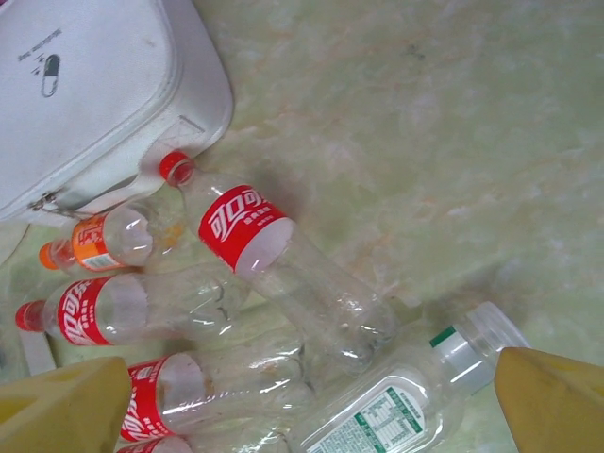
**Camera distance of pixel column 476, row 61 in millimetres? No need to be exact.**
around 290 millimeters

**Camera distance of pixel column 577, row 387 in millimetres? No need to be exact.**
around 68 millimeters

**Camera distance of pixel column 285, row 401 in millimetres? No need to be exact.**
around 283 millimeters

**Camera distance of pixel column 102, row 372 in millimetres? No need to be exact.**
around 83 millimeters

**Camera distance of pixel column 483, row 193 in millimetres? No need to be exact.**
around 274 millimeters

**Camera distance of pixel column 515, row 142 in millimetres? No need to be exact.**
around 271 millimeters

